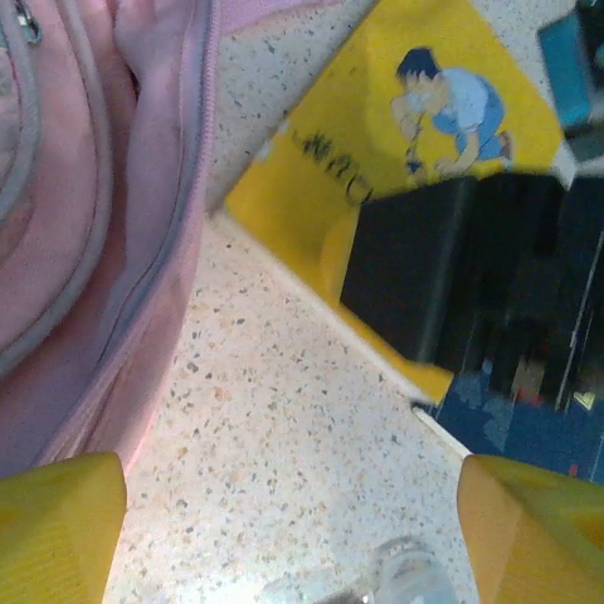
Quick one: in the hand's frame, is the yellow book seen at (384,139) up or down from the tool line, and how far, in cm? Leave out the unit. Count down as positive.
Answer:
-3.4
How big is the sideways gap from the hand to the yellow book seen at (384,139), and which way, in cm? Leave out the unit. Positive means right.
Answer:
+4.6
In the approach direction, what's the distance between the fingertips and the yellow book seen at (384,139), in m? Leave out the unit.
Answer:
0.186
